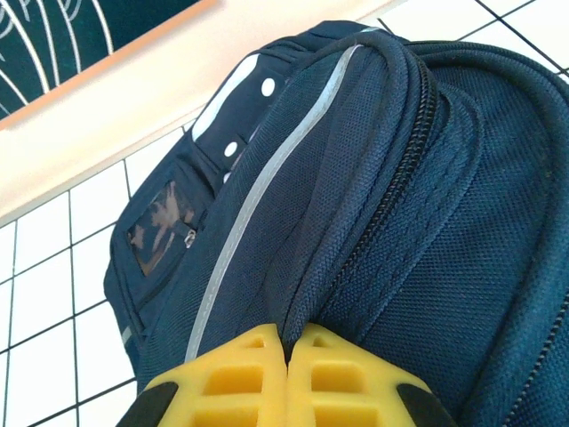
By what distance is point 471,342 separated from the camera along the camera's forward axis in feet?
0.261

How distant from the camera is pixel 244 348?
7.8 cm

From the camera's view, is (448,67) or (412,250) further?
(448,67)

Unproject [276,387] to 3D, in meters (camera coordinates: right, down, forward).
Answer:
(-0.001, 0.031, 0.063)

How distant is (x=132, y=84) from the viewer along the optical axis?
1.498 feet

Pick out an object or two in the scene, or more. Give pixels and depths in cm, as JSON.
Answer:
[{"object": "student bag", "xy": [392, 221], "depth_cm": 8.8}]

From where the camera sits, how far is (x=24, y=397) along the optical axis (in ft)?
1.301

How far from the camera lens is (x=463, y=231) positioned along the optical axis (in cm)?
9.1

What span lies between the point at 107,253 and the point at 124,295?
123mm

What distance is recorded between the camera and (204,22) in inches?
16.70

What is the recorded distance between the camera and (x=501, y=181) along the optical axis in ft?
0.308

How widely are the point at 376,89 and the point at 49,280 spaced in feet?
1.659

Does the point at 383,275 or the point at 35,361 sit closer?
the point at 383,275

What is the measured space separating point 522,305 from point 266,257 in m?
0.070

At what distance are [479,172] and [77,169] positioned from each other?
565mm

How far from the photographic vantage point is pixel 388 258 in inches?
3.50

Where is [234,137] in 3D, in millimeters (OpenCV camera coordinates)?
(-48, -77, 348)

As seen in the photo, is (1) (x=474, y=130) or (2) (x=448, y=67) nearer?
(1) (x=474, y=130)
